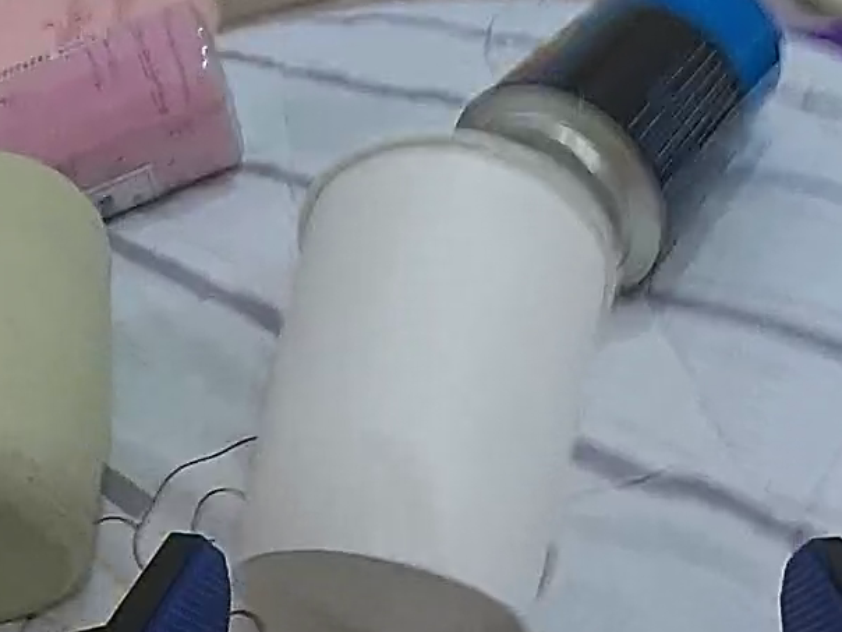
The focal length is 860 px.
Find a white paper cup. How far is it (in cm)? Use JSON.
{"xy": [457, 267], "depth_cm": 15.8}
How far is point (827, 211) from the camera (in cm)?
25.4
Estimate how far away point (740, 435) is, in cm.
19.3
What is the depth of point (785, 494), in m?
0.179
